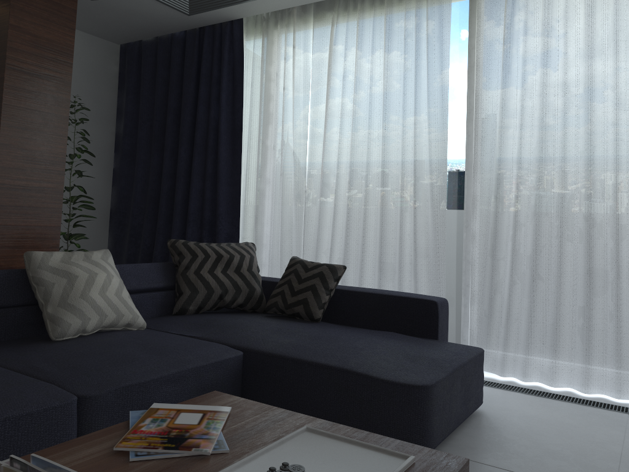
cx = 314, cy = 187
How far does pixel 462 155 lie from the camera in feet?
11.9

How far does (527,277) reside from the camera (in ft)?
10.5

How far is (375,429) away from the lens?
6.90ft

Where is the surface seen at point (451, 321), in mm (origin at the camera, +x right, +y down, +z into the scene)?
(907, 886, 3583)

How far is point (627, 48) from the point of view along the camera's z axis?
3.05 m

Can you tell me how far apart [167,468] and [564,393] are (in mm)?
2571

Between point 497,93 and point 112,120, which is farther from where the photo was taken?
point 112,120

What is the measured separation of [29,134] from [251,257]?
5.41ft

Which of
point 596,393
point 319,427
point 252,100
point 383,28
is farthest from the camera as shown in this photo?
point 252,100

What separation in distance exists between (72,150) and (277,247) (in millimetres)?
2161

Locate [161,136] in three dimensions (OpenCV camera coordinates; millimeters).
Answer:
(-1405, -471, 4975)

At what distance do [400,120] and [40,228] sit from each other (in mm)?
2537

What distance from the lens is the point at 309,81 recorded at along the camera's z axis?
422 centimetres

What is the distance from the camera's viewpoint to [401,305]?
298cm

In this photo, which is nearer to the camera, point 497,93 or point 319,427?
point 319,427

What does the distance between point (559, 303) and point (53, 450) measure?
2720mm

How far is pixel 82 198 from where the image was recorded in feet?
16.4

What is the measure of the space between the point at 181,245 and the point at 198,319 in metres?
0.56

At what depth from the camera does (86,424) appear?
1766mm

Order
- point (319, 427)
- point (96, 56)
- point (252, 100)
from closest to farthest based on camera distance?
point (319, 427), point (252, 100), point (96, 56)

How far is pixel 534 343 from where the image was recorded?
315 centimetres

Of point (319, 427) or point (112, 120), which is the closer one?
point (319, 427)

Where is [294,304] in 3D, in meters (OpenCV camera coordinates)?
(-0.11, 0.67, 3.10)
